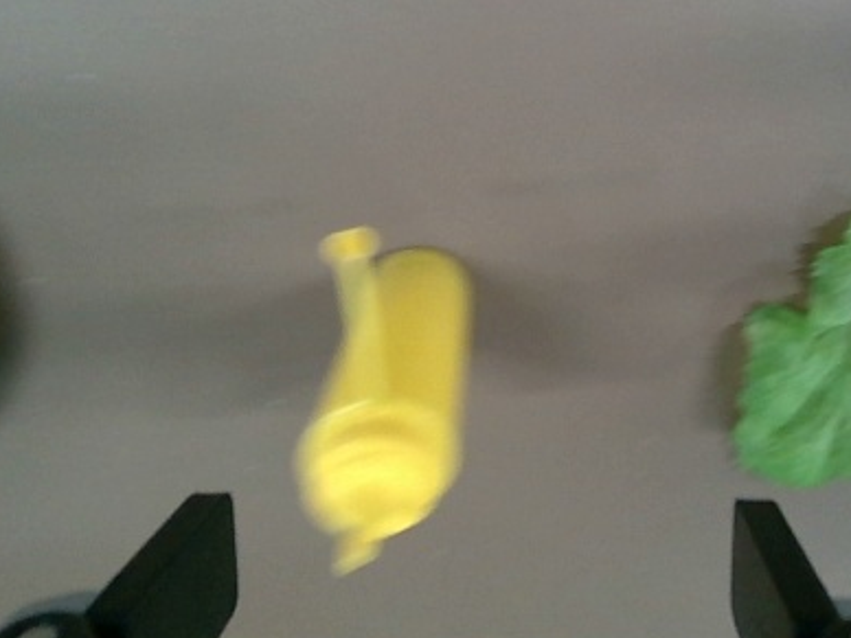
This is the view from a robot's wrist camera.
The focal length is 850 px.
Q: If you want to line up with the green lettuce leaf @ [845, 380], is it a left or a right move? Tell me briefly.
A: Pretty sure it's right.
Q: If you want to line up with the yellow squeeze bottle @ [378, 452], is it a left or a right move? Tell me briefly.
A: Pretty sure it's left.
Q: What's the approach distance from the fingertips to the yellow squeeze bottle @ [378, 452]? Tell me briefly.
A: About 0.095 meters, forward only.
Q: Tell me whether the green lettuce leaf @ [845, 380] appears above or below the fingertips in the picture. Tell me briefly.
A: The green lettuce leaf @ [845, 380] appears above the fingertips in the picture.
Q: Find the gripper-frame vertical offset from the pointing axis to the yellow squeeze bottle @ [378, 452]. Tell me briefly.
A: Move the gripper 0.026 meters down.
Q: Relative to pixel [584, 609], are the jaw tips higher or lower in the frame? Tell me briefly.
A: In the frame, the jaw tips appear higher than pixel [584, 609].
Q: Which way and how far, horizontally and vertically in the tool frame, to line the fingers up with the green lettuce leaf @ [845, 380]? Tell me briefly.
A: You'd move 0.163 meters right and 0.056 meters down.
